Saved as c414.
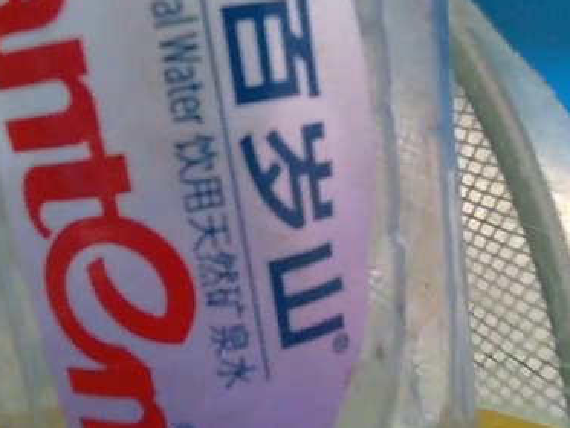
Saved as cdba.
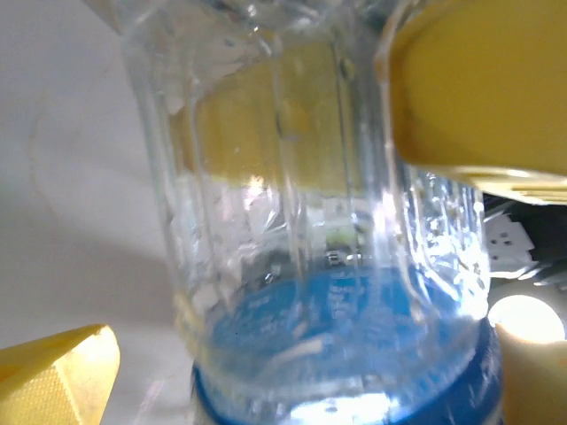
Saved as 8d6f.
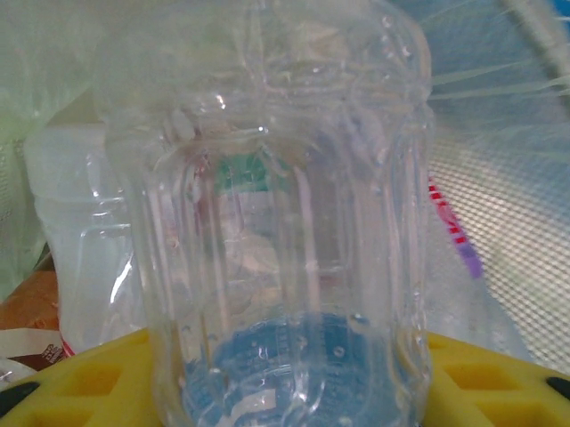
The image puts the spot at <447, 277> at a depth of 17.2 cm.
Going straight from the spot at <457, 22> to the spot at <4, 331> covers 22.0 cm.
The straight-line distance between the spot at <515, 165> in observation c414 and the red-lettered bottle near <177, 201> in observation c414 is 8.6 cm.
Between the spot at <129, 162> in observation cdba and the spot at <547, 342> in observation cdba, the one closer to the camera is the spot at <547, 342> in observation cdba.
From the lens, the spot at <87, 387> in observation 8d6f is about 7.0 cm away.
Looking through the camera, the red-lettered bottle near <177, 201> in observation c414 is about 5.4 cm away.
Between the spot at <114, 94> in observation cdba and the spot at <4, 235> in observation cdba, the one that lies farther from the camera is the spot at <114, 94> in observation cdba.
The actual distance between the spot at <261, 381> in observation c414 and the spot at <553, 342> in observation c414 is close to 8.3 cm.
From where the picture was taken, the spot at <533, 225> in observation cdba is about 38.8 cm away.
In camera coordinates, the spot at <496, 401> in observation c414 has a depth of 12.7 cm.
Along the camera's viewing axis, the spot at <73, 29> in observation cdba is 46.9 cm out.
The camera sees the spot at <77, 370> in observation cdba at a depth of 7.8 cm.
